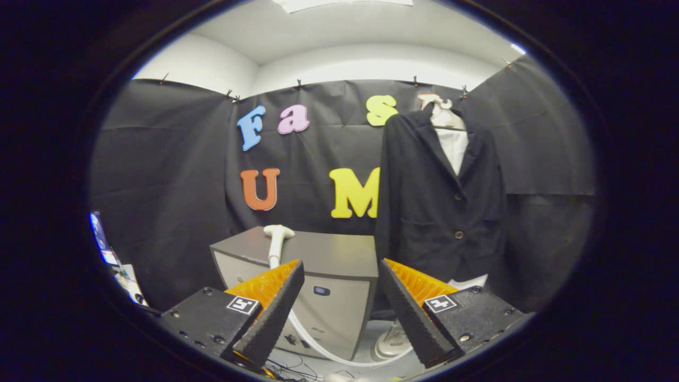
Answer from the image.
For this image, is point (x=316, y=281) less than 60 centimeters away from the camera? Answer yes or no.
Yes.
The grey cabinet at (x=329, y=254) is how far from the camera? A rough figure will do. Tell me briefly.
From the lens, the grey cabinet at (x=329, y=254) is about 46 centimeters away.
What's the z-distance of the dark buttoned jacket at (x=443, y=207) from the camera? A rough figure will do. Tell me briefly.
Measured from the camera, the dark buttoned jacket at (x=443, y=207) is 41 centimeters away.
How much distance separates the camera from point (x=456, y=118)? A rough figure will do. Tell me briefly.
Point (x=456, y=118) lies at roughly 44 centimeters from the camera.
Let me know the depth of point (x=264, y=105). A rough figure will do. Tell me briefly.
In this image, the depth of point (x=264, y=105) is roughly 94 centimeters.
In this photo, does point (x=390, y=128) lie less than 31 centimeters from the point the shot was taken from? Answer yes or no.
No.
